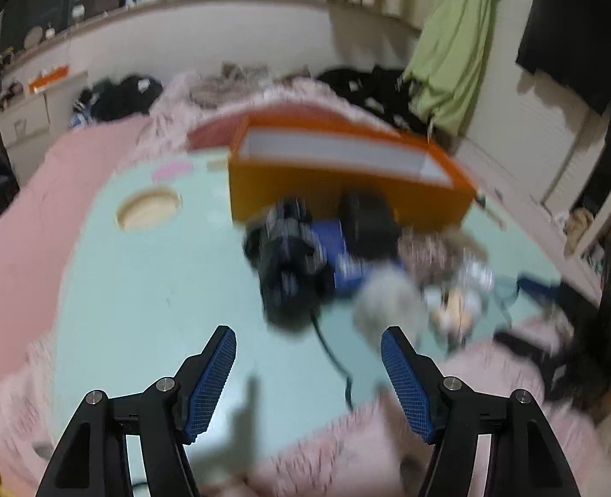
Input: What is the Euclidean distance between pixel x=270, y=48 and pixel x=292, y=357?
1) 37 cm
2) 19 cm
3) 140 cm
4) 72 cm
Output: 3
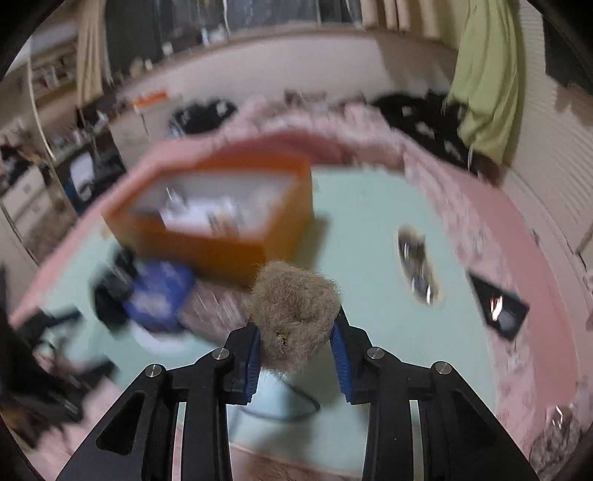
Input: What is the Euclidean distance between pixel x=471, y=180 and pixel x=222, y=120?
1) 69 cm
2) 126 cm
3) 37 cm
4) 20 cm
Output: 2
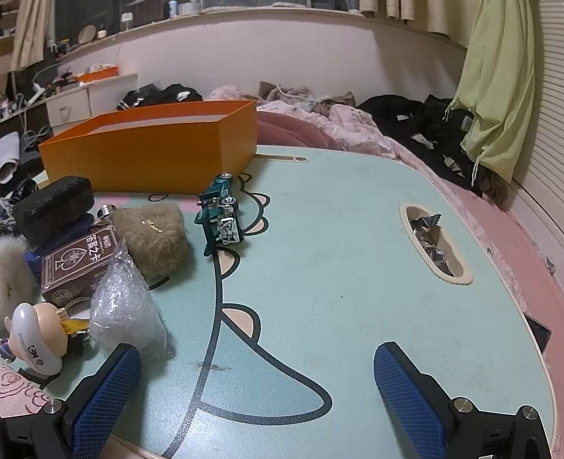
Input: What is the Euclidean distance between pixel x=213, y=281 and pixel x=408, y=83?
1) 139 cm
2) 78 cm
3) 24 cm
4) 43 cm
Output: 1
